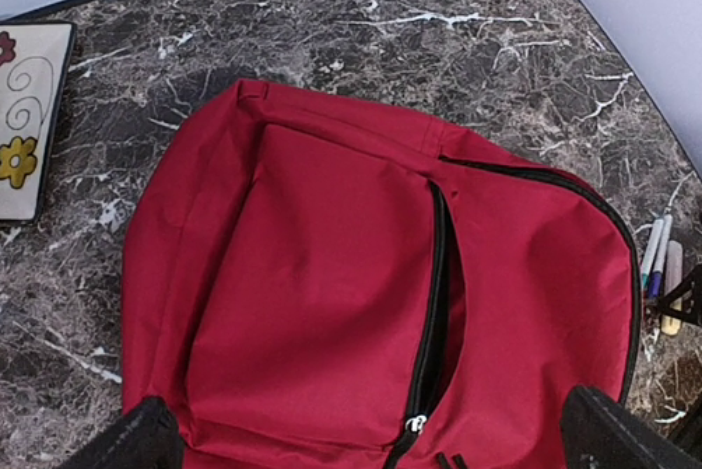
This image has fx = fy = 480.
end effector to the bag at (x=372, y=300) axial ... 0.196 m
the black zipper at (x=423, y=399) forward distance from tips along the tool axis ... 0.148 m
